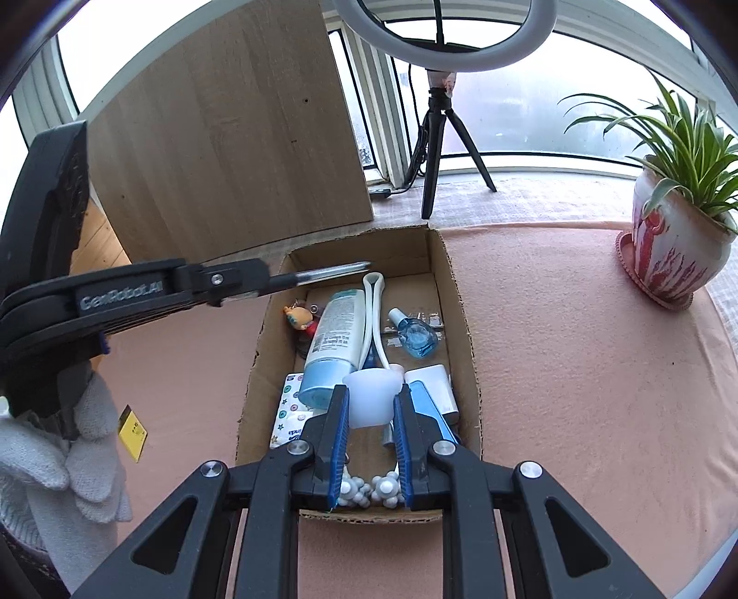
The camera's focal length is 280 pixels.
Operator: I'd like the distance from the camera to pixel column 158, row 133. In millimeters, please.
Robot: 295 millimeters
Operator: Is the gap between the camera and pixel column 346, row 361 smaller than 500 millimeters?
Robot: yes
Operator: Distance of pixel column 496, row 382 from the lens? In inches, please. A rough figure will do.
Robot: 9 inches
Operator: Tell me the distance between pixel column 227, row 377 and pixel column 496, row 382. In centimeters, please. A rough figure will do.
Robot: 29 centimeters
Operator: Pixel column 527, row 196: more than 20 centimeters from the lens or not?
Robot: yes
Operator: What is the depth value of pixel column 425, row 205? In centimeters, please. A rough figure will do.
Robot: 39 centimeters
